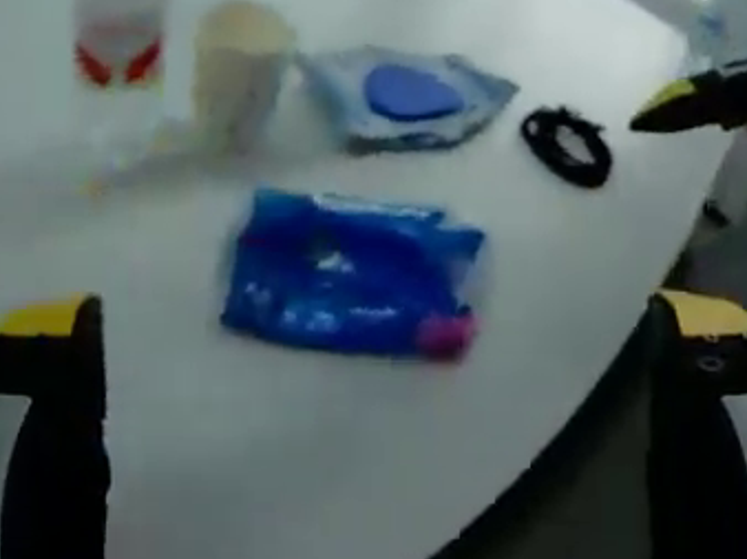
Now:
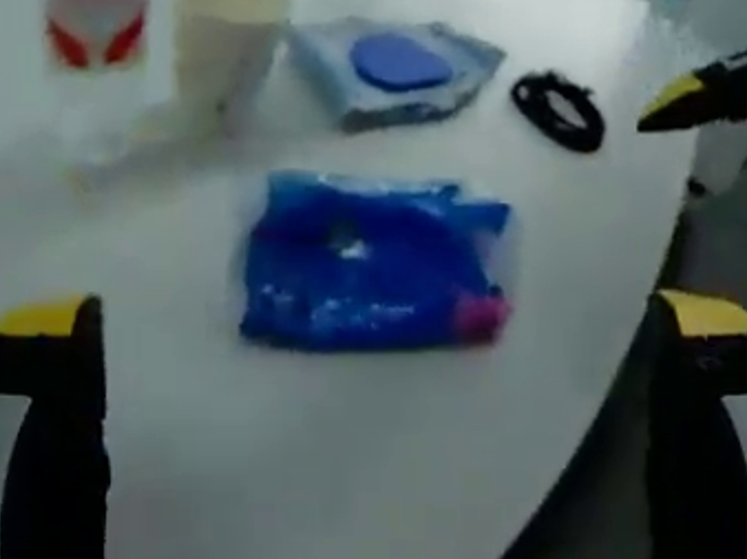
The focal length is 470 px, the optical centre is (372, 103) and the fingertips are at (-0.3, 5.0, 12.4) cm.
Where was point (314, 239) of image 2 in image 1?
[295, 251]
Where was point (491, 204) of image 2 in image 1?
[469, 231]
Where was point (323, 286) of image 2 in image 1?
[304, 295]
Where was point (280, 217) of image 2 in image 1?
[263, 230]
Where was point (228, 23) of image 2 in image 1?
[242, 53]
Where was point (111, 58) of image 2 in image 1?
[131, 77]
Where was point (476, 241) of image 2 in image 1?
[450, 265]
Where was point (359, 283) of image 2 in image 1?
[337, 295]
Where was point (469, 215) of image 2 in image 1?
[446, 240]
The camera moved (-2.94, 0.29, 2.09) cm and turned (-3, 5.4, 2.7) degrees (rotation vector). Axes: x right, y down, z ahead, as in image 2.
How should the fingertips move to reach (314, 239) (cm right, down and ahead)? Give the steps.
Same point in image 1: (295, 251)
Lens distortion: small
Without the rotation = (295, 251) rotated by (3, -5.4, -2.7) degrees = (257, 231)
Parallax in x = 257 - 314 = -57 px
Pixels from centre = 257 - 372 = -115 px
Depth = (focal length · move right - pixels from centre · move ahead) / parallax = (470 · (-2.94) - (-115) · 2.09) / (-57) = (-1381.8 - (-240.35)) / (-57) = -1141.45 / (-57) = 20.0 cm
Right of the camera ≈ -2.5 cm
Down from the camera ≈ 6.0 cm
From the fingertips = (right, down, depth) - fingertips = (-2.5, 6.0, 20.0) - (-0.3, 5.0, 12.4) = (-2.2, 1.0, 7.6) cm
Between the fingers? no
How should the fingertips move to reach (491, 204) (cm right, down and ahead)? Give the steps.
Same point in image 1: (469, 231)
Lens distortion: small
Without the rotation = (469, 231) rotated by (3, -5.4, -2.7) degrees = (428, 200)
Parallax in x = 428 - 491 = -63 px
Pixels from centre = 428 - 372 = 56 px
Depth = (focal length · move right - pixels from centre · move ahead) / parallax = (470 · (-2.94) - 56 · 2.09) / (-63) = (-1381.8 - 117.04) / (-63) = -1498.84 / (-63) = 23.8 cm
Right of the camera ≈ 6.3 cm
Down from the camera ≈ 5.3 cm
From the fingertips = (right, down, depth) - fingertips = (6.3, 5.3, 23.8) - (-0.3, 5.0, 12.4) = (6.6, 0.3, 11.4) cm
Between the fingers? no
